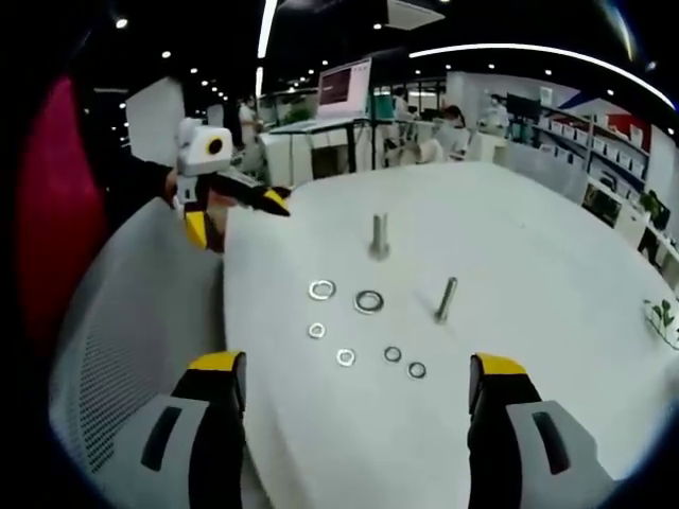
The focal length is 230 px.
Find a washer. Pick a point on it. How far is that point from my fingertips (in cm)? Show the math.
Where the fingertips would meet: at (354, 362), depth ≈ 12.5 cm
Washer: at (368, 294), depth ≈ 27.5 cm
Forward = object depth - fingertip depth = 27.5 - 12.5 = 15.0 cm
Right of the fingertips ≈ 2.2 cm
Down from the fingertips ≈ -1.8 cm
Distance = √(forward² + right² + down²) = √(15.0² + 2.2² + (-1.8)²) = 15.3 cm
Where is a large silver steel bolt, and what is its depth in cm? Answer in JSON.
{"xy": [380, 246], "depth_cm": 32.2}
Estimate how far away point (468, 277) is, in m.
0.285
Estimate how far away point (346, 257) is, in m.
0.338
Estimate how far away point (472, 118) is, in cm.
282.3
